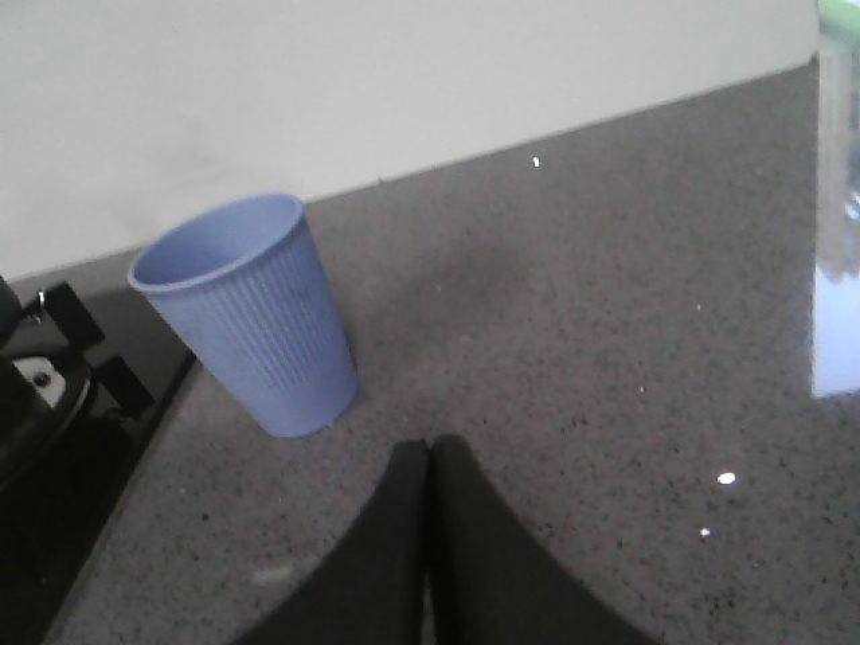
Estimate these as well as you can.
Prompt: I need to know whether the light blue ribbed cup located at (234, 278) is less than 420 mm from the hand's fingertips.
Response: Yes

